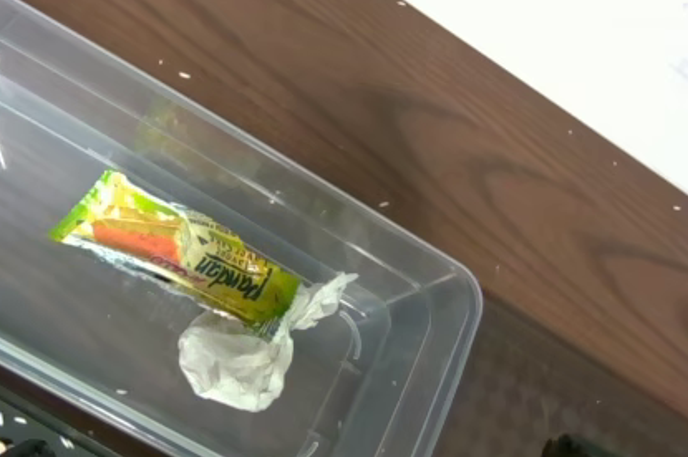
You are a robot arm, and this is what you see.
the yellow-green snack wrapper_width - 1.7 inches
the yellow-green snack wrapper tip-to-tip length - 5.3 inches
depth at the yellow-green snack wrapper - 11.8 inches
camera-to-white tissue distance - 11.2 inches
